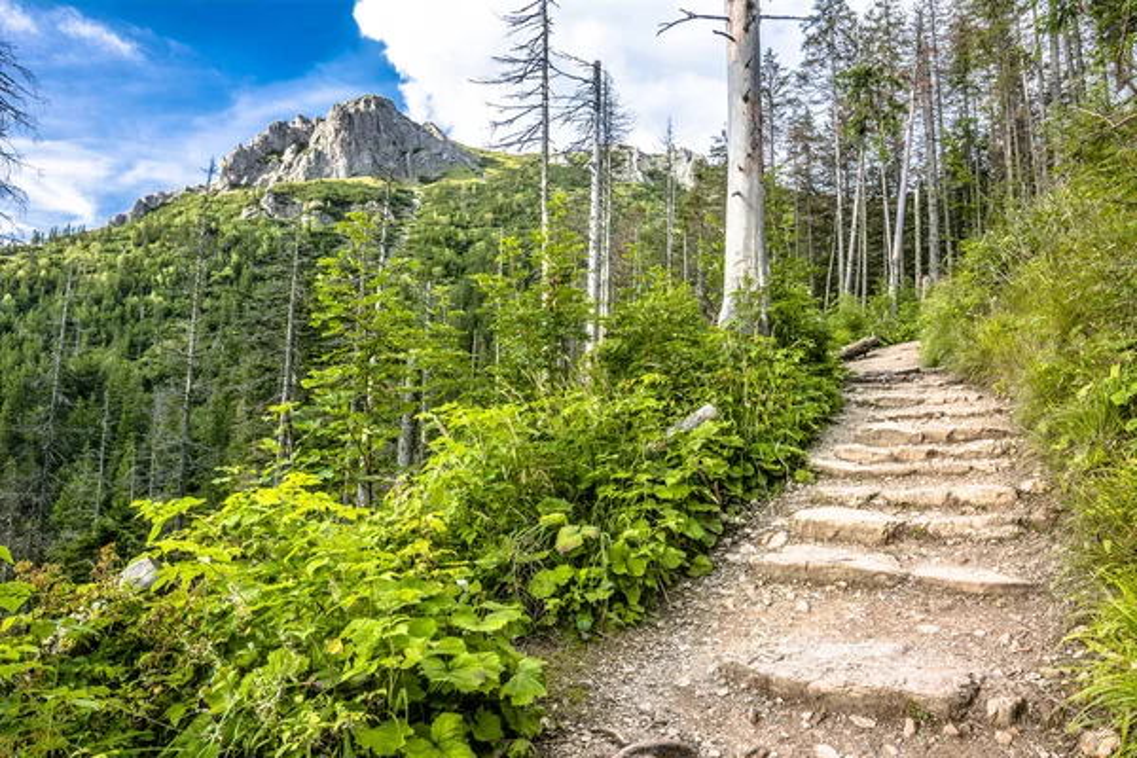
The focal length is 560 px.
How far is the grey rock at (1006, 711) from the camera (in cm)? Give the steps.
Opposite edges: (985, 709), (1025, 709)
Actual size ≈ 15.1 cm
Size in pixels = 1025 − 985 = 40 px
Depth = focal length × actual size / size in pixels = 560 × 15.1 / 40 = 211.4 cm
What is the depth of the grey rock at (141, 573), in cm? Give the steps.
Opposite edges: (120, 573), (158, 573)
Actual size ≈ 21.4 cm
Size in pixels = 158 − 120 = 38 px
Depth = focal length × actual size / size in pixels = 560 × 21.4 / 38 = 315.4 cm
